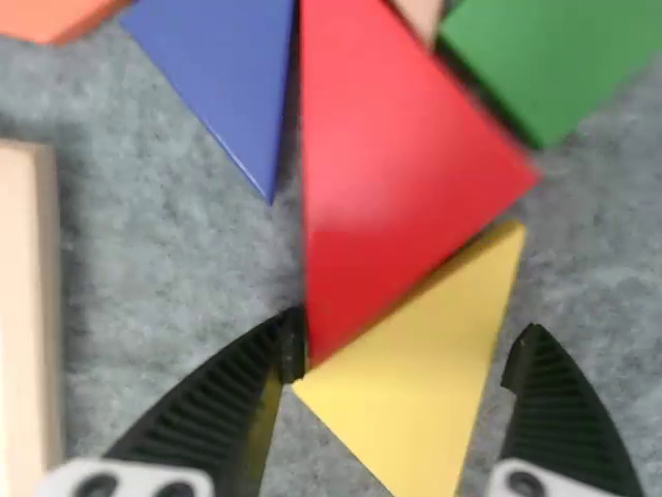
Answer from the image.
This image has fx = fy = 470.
Pick the nearer of the spot at (123, 386) and the blue triangle at (233, 72).
A: the spot at (123, 386) B: the blue triangle at (233, 72)
Answer: B
Pick the nearer of the spot at (26, 18) and the yellow triangle at (424, 405).
A: the yellow triangle at (424, 405) B: the spot at (26, 18)
Answer: B
Pick the nearer of the spot at (381, 119) and the spot at (475, 463).
A: the spot at (475, 463) B: the spot at (381, 119)
Answer: B
How far does the camera sit from the red triangle at (393, 176)?
A: 3 cm B: 19 cm C: 11 cm D: 6 cm
Answer: C
